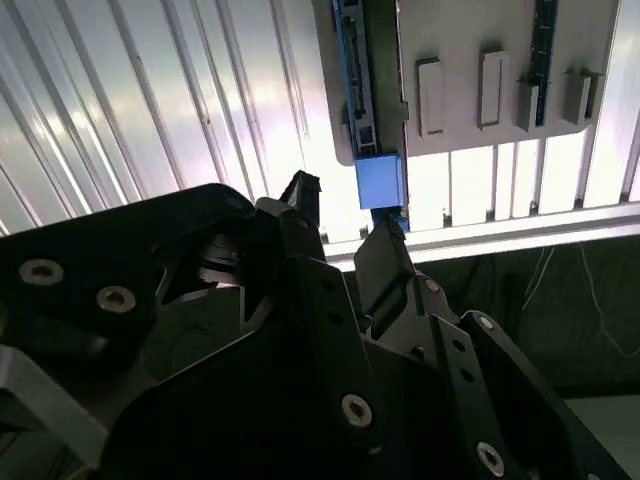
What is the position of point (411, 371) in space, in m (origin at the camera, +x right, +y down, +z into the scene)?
(0.021, 0.030, 0.089)

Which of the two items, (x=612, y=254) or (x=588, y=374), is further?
(x=588, y=374)

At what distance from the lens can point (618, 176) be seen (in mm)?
347

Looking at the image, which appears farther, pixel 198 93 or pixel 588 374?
pixel 588 374

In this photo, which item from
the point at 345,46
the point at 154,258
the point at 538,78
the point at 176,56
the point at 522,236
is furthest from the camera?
the point at 522,236

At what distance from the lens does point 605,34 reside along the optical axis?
0.29m

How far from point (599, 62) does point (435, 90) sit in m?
0.12

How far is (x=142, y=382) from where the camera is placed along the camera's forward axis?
68 millimetres

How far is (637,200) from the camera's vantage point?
14.09 inches

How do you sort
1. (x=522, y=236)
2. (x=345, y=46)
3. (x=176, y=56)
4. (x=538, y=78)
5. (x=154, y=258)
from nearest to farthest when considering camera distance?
(x=154, y=258) < (x=345, y=46) < (x=538, y=78) < (x=176, y=56) < (x=522, y=236)

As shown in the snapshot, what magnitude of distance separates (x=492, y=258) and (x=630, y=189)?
1.04 metres

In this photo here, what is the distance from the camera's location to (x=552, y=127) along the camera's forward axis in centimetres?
31.8

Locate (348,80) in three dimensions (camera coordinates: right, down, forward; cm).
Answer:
(1.3, -6.8, 17.1)

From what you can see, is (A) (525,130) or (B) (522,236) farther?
(B) (522,236)

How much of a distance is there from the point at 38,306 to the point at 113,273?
1.4 cm

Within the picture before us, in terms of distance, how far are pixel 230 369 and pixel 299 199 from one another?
0.07 metres

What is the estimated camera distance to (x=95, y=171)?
14.16 inches

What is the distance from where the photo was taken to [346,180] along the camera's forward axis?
35.8 cm

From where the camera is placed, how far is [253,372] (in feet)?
0.24

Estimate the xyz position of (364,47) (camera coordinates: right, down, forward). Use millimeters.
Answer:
(19, -78, 161)

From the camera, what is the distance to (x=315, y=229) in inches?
4.62

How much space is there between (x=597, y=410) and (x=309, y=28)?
1956mm

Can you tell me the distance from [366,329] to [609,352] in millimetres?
1861
